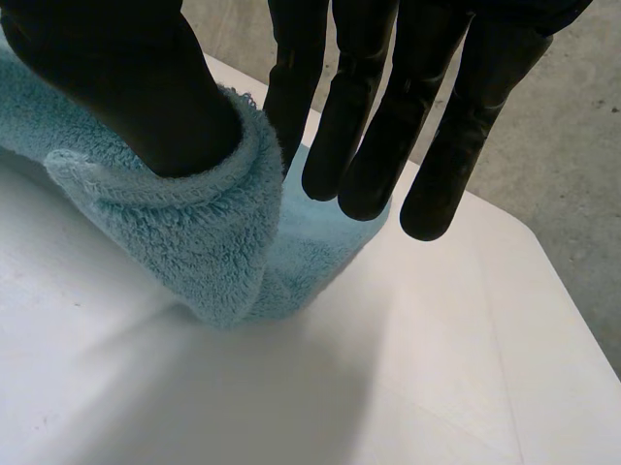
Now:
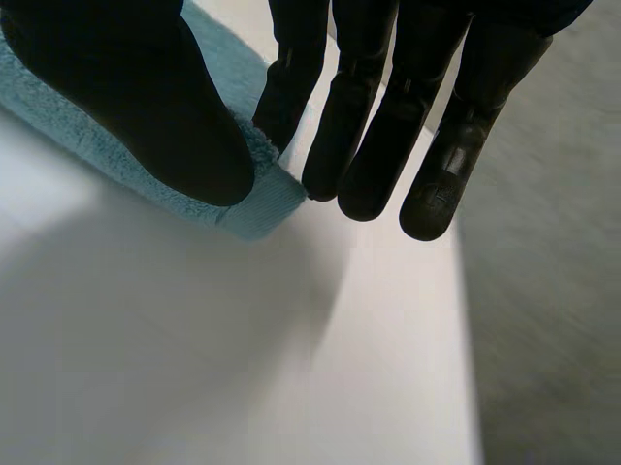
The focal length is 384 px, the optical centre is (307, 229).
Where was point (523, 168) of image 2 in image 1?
[598, 223]
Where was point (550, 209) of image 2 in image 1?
out of view
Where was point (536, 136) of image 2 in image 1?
[601, 194]
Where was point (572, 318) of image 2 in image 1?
out of view
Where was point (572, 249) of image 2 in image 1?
out of view
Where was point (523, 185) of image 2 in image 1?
[603, 239]
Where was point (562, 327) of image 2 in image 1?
out of view
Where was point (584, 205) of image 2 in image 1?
out of view
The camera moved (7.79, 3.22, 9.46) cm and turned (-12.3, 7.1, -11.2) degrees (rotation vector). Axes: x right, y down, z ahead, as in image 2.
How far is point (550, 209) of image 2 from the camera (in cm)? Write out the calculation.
Same point in image 1: out of view, so can't triangulate
Estimated depth: about 60.3 cm
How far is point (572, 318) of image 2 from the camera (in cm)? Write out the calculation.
Same point in image 1: out of view, so can't triangulate
Estimated depth: about 68.6 cm
